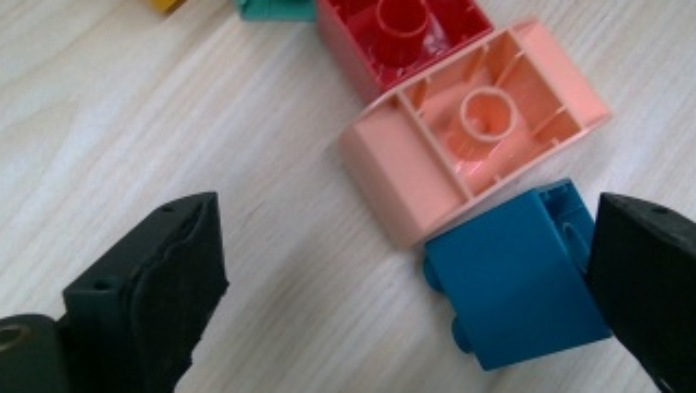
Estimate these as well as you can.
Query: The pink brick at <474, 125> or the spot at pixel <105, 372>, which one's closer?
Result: the spot at pixel <105, 372>
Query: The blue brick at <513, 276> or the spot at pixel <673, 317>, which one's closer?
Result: the spot at pixel <673, 317>
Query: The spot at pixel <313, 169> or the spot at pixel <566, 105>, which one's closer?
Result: the spot at pixel <566, 105>
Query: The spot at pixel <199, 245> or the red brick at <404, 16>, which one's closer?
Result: the spot at pixel <199, 245>
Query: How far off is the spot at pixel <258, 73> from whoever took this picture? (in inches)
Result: 5.3 inches
